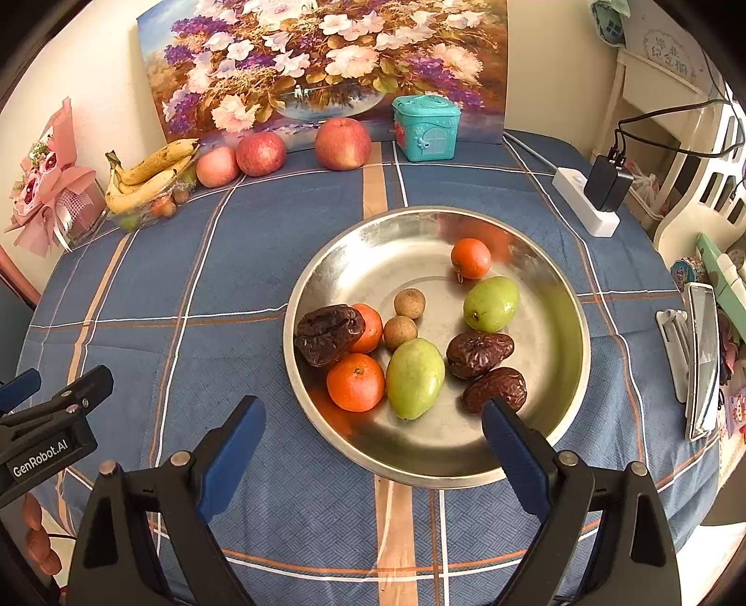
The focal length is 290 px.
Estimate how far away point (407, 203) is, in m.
0.29
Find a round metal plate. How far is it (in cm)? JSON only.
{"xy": [395, 251], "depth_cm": 26.2}
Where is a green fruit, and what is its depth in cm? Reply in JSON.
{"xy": [490, 304], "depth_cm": 19.5}
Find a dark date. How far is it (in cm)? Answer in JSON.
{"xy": [327, 333], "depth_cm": 17.4}
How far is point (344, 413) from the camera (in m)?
0.18
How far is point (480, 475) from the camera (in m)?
0.14
